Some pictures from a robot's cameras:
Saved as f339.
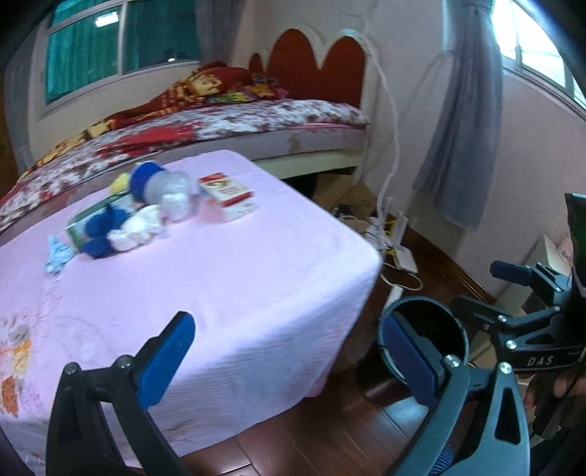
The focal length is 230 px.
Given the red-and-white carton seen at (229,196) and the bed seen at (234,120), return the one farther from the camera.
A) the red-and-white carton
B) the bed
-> B
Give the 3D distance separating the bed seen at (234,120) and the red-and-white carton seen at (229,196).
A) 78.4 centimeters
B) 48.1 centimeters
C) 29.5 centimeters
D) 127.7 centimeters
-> B
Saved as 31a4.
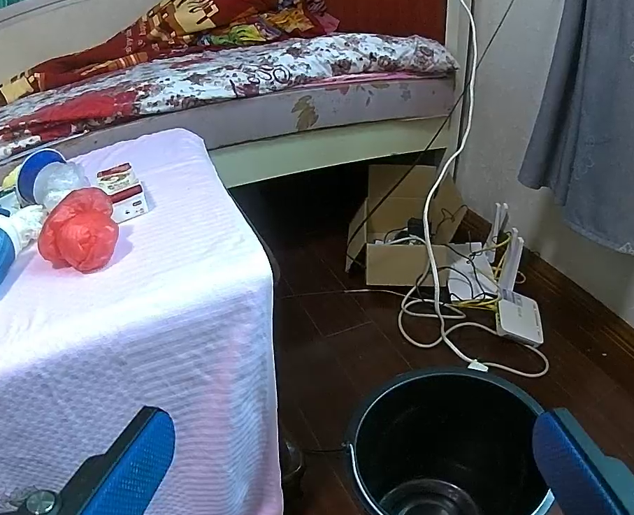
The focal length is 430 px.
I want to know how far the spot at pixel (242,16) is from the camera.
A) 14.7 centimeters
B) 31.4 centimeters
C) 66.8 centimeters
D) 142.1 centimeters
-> D
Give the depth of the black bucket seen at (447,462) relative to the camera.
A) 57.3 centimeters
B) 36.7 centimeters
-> A
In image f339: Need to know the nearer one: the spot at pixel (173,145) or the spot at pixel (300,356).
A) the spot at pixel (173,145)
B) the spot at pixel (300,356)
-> B
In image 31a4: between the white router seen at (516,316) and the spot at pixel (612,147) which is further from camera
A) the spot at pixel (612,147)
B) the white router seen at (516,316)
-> B
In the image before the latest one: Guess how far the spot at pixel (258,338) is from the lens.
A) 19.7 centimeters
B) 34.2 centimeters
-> A
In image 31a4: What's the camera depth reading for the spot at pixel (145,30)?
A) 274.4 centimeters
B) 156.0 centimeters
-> B
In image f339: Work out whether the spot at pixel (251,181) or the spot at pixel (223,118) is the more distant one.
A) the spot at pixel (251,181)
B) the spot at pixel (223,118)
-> B
